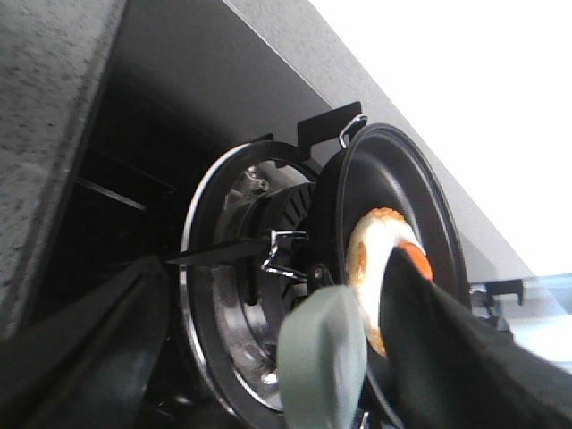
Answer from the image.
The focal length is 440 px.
Prompt: Of pixel (x=173, y=151) and pixel (x=545, y=101), which sits deeper in the scene?
Response: Pixel (x=545, y=101).

Prompt: closest to cam between pixel (x=14, y=329) and pixel (x=240, y=192)?
Response: Pixel (x=14, y=329).

Prompt: how far away is pixel (x=276, y=164) from the camera in this shot
No need to be exact.
Response: 11 inches.

Prompt: what is distance between pixel (x=321, y=416) and pixel (x=517, y=34)
No need to be exact.
Response: 18 inches.

Prompt: Which one is closer up, pixel (x=517, y=34) or pixel (x=321, y=416)?
Response: Pixel (x=321, y=416).

Prompt: Pixel (x=173, y=151) from pixel (x=545, y=101), distance? No need to be exact.
Response: 19 inches.

